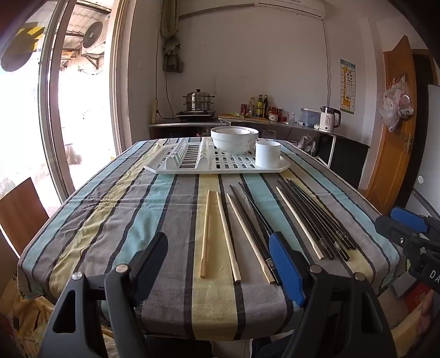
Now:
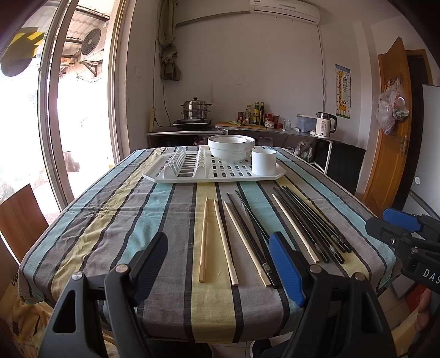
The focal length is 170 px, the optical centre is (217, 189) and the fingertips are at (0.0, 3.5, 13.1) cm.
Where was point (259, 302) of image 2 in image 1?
[262, 299]
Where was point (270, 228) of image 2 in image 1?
[274, 221]
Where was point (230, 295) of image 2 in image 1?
[232, 292]
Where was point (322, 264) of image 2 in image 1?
[326, 261]
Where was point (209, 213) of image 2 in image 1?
[212, 205]
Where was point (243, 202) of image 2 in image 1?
[247, 195]
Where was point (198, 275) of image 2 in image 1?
[199, 270]
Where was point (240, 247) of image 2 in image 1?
[243, 241]
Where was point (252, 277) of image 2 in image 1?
[256, 273]
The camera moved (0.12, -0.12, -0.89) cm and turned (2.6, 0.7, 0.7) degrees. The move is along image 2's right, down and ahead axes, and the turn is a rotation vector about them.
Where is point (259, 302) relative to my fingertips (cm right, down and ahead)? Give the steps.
Match in image 1: (262, 299)
Lens distortion: too large to triangulate
Depth ≈ 14.5 cm
Right of the camera ≈ 4.4 cm
Down from the camera ≈ 11.9 cm
From the fingertips = (right, down, depth) - fingertips = (4.4, 11.9, 14.5) - (0.0, 3.5, 13.1) = (4.4, 8.4, 1.4) cm
If I closed now, would that point be between the fingertips? no
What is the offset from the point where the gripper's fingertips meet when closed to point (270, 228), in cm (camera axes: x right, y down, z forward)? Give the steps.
Match in image 1: (274, 221)
Lens distortion: small
Corrected for the turn = (274, 221) rotated by (-2.6, -0.7, -0.7) degrees = (273, 228)
Shift in x = 273 - 270 = 3 px, too small to triangulate
Depth ≈ 26.2 cm
Right of the camera ≈ 8.6 cm
Down from the camera ≈ 6.3 cm
From the fingertips = (right, down, depth) - fingertips = (8.6, 6.3, 26.2) - (0.0, 3.5, 13.1) = (8.6, 2.8, 13.1) cm
If I closed now, would that point be between the fingertips? no
